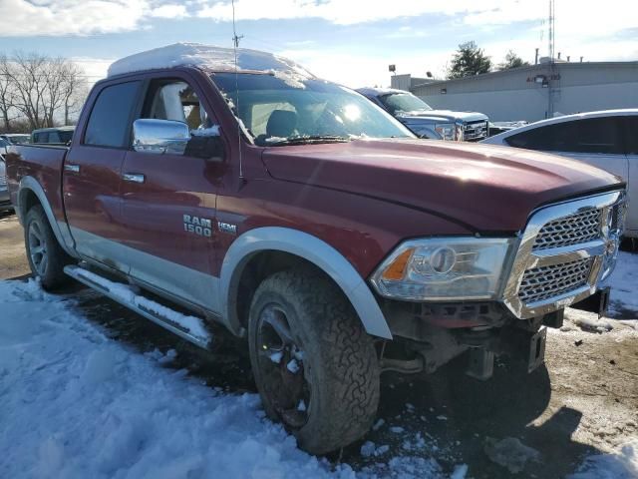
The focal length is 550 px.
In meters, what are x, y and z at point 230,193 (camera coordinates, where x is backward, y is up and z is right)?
(-2.94, 0.25, -0.47)

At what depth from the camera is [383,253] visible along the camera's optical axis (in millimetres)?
2234

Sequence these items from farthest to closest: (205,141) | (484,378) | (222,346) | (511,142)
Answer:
(511,142) → (222,346) → (205,141) → (484,378)

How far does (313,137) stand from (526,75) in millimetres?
33041

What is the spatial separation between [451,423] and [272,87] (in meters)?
2.32

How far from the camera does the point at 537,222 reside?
86.0 inches

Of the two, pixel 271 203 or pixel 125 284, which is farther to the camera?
pixel 125 284

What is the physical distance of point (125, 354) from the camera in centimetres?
386

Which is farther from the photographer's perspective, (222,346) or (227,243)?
(222,346)

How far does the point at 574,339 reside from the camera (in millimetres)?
4117

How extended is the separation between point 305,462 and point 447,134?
9415 millimetres

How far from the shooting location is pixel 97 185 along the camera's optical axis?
4.18m

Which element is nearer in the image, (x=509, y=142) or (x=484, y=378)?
(x=484, y=378)

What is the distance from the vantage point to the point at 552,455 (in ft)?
8.99

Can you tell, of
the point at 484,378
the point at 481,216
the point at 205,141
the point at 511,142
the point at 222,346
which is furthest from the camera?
the point at 511,142

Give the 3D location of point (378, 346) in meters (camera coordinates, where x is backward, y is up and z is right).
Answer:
(-2.67, -0.52, 0.29)

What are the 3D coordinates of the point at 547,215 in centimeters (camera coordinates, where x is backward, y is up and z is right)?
(-223, 10, 93)

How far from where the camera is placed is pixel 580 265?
2.57 m

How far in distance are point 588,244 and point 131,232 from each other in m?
2.85

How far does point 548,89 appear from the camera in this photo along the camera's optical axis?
3128 centimetres

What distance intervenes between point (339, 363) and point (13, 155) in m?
4.90

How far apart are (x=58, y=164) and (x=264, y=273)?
108 inches

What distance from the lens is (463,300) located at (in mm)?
2186
